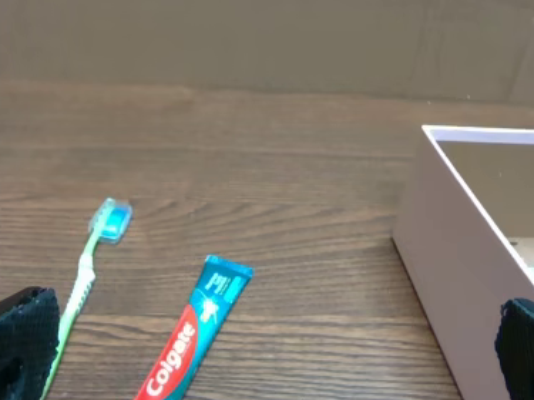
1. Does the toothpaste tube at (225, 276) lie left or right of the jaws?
My answer: left.
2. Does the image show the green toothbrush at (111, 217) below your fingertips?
No.
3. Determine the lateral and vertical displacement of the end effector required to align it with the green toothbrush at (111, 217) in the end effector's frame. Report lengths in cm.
The gripper should go 12.8 centimeters to the left and 13.1 centimeters down.
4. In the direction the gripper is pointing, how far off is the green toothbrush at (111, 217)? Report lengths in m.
About 0.229 meters along the axis.
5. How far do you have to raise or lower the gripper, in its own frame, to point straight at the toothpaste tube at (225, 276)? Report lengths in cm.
The up/down move of the end effector in its own frame that lines it up with the toothpaste tube at (225, 276) is 14.2 centimeters down.
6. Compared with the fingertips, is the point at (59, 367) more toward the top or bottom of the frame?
The point at (59, 367) is nearer the bottom of the frame than the fingertips.
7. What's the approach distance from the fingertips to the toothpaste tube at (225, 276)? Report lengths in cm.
It's 17.4 centimeters.
